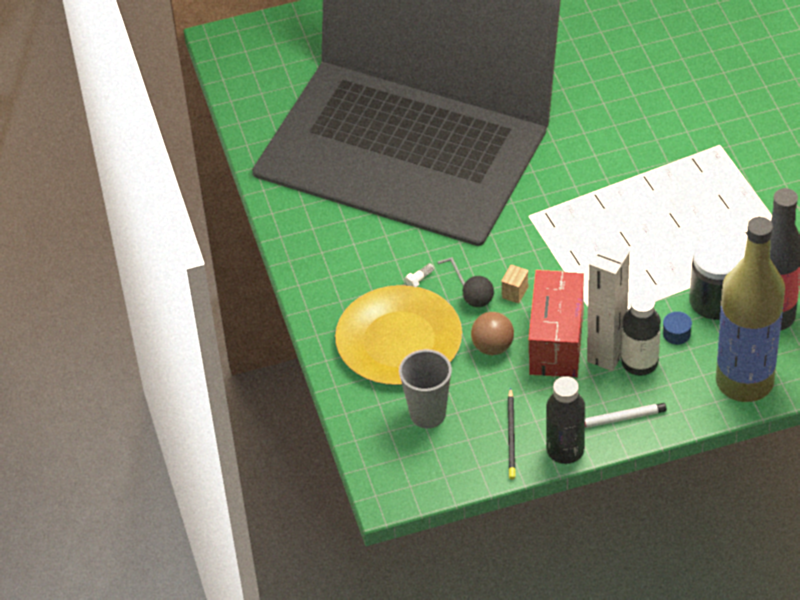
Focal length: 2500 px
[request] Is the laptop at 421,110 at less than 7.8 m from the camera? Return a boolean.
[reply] true
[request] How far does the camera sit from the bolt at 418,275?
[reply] roughly 3.35 m
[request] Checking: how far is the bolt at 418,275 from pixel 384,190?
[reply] roughly 0.16 m
